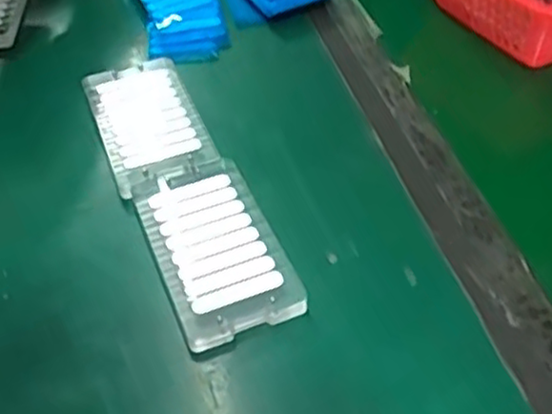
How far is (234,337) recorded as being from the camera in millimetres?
376

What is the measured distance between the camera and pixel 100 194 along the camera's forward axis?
1.493ft

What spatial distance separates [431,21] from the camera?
0.642 meters

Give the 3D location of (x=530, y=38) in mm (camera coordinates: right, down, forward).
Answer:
(187, -124, 518)

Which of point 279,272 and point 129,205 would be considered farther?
point 129,205

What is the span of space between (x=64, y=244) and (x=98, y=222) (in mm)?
25

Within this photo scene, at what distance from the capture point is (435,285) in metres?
0.392

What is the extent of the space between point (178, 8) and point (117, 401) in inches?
13.48

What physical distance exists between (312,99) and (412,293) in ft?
0.592

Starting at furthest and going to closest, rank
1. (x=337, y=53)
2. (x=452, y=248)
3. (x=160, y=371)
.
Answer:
(x=337, y=53) → (x=452, y=248) → (x=160, y=371)

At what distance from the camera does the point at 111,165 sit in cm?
46.8

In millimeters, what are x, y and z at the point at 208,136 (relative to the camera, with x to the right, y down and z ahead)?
(-46, -47, 476)

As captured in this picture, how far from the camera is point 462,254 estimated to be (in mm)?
408

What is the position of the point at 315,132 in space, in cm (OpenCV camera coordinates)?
(2.7, -5.1, 48.2)

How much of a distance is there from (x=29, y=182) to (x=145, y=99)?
98 mm

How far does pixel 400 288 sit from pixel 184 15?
0.997ft

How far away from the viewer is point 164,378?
358mm

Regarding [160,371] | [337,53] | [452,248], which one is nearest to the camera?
[160,371]

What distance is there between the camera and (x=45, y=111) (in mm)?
503

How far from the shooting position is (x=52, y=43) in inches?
21.79

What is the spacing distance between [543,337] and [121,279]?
0.233 m

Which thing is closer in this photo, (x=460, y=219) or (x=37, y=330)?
(x=37, y=330)

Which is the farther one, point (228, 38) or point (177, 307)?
point (228, 38)
